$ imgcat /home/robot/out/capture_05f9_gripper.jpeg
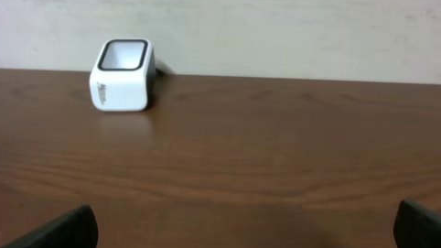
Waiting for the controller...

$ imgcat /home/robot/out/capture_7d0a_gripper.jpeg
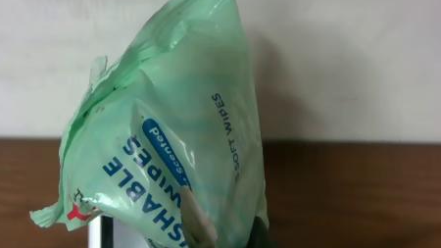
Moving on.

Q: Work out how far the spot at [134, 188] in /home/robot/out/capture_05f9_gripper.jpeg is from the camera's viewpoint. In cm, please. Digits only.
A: 34.2
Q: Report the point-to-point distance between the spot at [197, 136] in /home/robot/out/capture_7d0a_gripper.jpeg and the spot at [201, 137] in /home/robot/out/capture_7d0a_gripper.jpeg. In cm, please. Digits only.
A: 0.1
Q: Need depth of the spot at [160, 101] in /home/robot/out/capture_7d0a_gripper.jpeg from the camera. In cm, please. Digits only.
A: 7.6
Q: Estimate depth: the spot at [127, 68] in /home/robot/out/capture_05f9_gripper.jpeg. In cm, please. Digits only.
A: 47.8
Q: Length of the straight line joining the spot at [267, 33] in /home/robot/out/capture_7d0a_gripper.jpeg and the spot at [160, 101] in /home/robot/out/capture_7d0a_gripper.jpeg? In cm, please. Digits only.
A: 11.2
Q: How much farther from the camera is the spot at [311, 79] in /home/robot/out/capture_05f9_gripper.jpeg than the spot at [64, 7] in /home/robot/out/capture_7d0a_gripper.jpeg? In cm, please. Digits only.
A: 43.4
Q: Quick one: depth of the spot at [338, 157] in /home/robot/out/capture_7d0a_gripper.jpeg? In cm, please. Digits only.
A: 26.5
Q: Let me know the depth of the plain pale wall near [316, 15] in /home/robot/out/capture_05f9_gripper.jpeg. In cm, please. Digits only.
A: 53.5
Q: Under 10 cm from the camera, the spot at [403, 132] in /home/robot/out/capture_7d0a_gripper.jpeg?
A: no
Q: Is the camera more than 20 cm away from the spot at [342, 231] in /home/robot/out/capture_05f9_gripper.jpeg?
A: yes
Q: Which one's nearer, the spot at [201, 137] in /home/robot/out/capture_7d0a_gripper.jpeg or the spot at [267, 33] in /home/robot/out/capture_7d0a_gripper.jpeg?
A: spot at [201, 137] in /home/robot/out/capture_7d0a_gripper.jpeg
